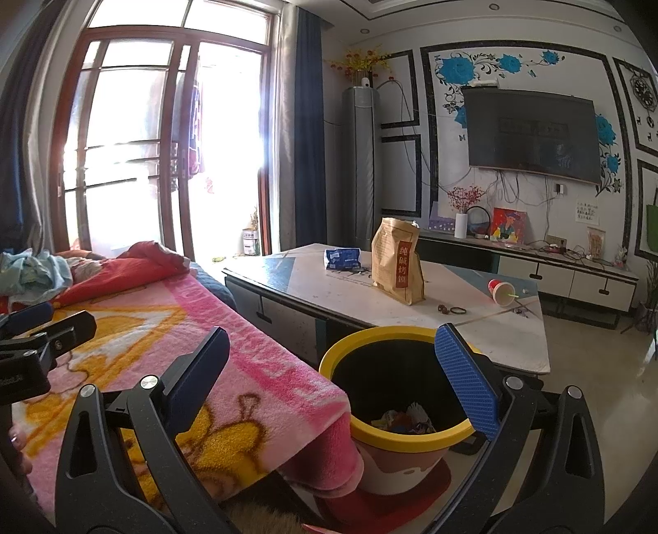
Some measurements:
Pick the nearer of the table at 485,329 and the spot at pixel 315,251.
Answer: the table at 485,329
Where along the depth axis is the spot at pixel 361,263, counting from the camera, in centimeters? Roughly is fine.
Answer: about 119 centimeters
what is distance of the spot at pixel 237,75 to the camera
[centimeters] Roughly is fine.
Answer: about 191 centimeters
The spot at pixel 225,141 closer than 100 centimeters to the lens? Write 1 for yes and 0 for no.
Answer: 0
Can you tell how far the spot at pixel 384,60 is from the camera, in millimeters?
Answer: about 2045 millimeters
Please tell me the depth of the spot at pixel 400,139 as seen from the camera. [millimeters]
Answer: about 2219 millimeters
